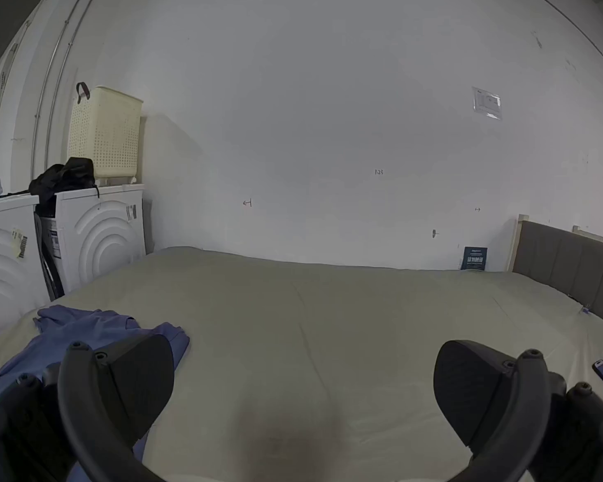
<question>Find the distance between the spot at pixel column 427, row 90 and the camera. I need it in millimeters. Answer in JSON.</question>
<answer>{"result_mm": 932}</answer>
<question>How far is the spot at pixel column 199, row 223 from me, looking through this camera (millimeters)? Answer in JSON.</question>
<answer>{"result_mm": 1200}</answer>
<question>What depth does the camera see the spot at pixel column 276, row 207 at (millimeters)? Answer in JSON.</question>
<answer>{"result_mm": 1142}</answer>
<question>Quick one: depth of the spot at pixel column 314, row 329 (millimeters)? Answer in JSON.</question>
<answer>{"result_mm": 579}</answer>
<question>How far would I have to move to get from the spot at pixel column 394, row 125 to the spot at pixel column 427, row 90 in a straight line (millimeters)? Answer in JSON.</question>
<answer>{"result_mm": 302}</answer>
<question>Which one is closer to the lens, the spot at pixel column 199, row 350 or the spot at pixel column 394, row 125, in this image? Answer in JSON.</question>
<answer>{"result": "spot at pixel column 199, row 350"}</answer>
